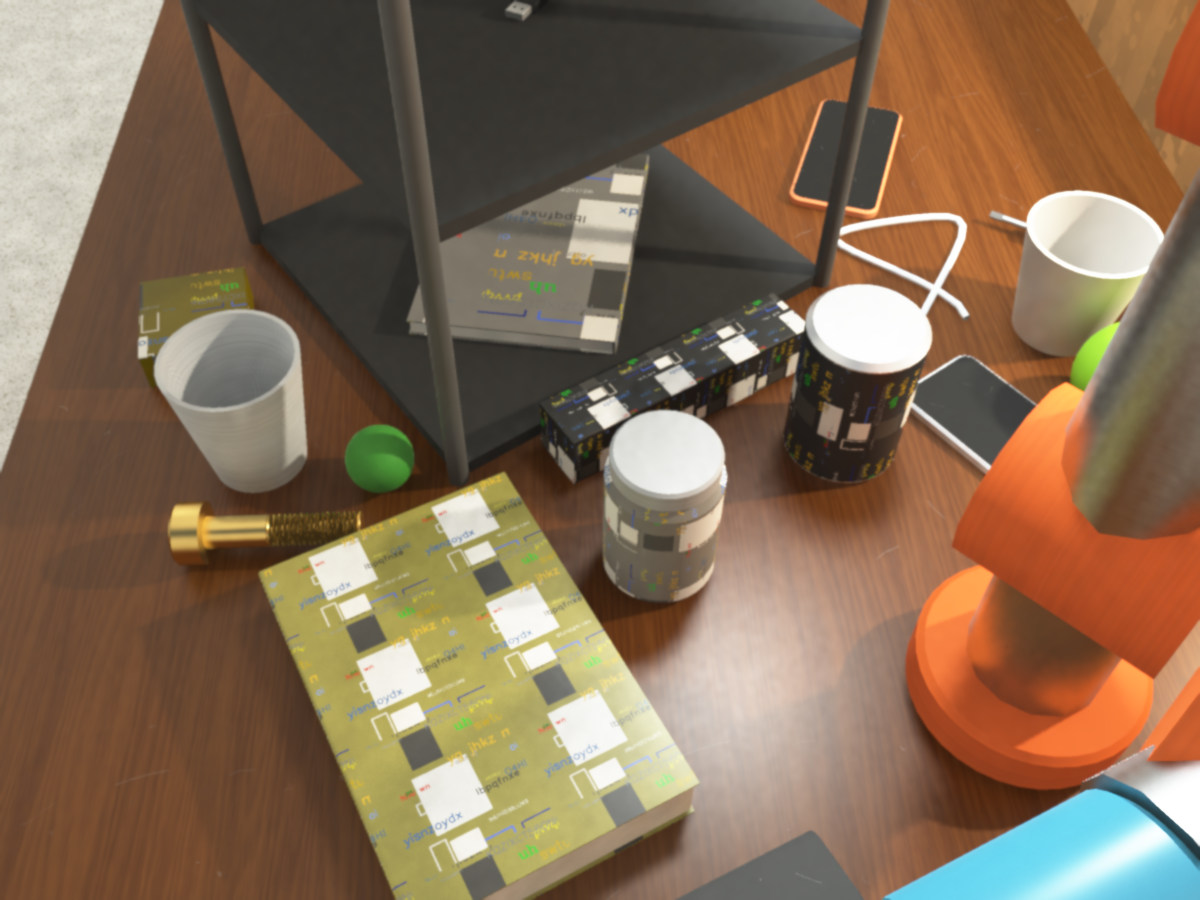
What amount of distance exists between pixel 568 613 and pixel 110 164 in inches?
23.37

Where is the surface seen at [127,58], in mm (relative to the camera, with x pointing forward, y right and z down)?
(2575, -1048, -868)

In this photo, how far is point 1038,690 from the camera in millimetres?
588

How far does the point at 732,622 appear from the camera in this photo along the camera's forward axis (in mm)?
680

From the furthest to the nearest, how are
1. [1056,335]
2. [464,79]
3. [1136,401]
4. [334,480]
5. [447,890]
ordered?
1. [1056,335]
2. [334,480]
3. [464,79]
4. [447,890]
5. [1136,401]

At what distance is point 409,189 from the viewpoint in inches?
22.22

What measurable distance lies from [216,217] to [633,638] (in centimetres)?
49.6

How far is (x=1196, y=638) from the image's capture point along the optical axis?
2.217ft

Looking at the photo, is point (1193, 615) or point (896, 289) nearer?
point (1193, 615)

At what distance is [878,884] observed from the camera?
22.96 inches

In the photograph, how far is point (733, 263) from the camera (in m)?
0.87

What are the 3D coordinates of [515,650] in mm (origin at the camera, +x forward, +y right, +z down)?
(626, -46, 108)

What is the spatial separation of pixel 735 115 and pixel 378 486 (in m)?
0.50

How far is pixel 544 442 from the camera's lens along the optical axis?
2.491 feet

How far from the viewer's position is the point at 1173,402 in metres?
0.44

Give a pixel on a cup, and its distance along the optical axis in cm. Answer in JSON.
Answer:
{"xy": [237, 375], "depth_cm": 74.2}

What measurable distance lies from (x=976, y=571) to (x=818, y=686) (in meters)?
0.11

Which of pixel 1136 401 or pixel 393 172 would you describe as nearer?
pixel 1136 401

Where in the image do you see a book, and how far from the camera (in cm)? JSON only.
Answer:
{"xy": [547, 267], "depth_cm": 84.2}
